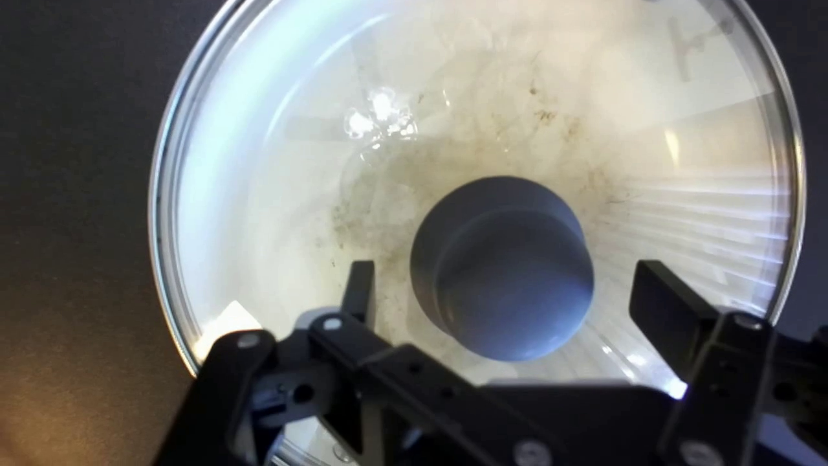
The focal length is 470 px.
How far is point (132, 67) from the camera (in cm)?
25.4
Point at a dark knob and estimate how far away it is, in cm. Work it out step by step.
Position in the image: (515, 284)
Endpoints: (430, 212), (581, 322)
Size in pixels = √((581 - 430)² + (322 - 212)²) = 187 px
Actual size ≈ 6.3 cm
Depth = focal length × actual size / size in pixels = 470 × 6.3 / 187 = 15.8 cm
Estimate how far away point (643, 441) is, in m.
0.082
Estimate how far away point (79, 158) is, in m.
0.262
